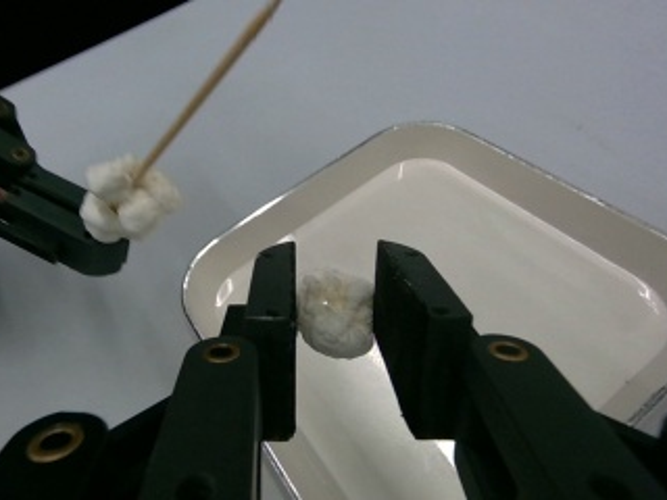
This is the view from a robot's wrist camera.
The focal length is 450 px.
### Please tell me whether the surface at (192, 288) or the surface at (467, 413) is farther from the camera. Tell me briefly.
It's the surface at (192, 288).

### What's the length of the vector from the surface at (132, 32) to the surface at (453, 165)? Roughly is fine. Tell me briefly.
Around 35 cm, point to point.

### Using depth, how far is the surface at (467, 413) from the surface at (255, 44)? Roughly is fine. Tell me briefly.
About 35 cm, straight-line.

### From the viewpoint of this shot, is the surface at (340, 48) under 40 cm away?
Yes.

### What's the camera's distance to the surface at (255, 44)? Roughly is fine. Tell me briefly.
Around 35 cm.

